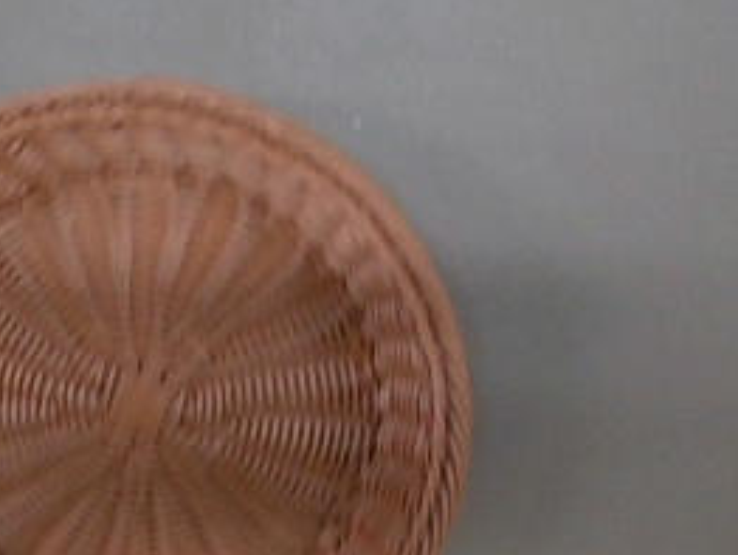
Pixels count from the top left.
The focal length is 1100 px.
What's the distance from my viewpoint to pixel 130,198?
1) 95 mm
2) 165 mm
3) 285 mm
4) 494 mm
=> 4) 494 mm
Range to pixel 564,347?
1) 279 mm
2) 530 mm
=> 2) 530 mm
What's the depth of pixel 423,370 in this frame?
1) 260 mm
2) 873 mm
3) 477 mm
4) 1599 mm
=> 3) 477 mm
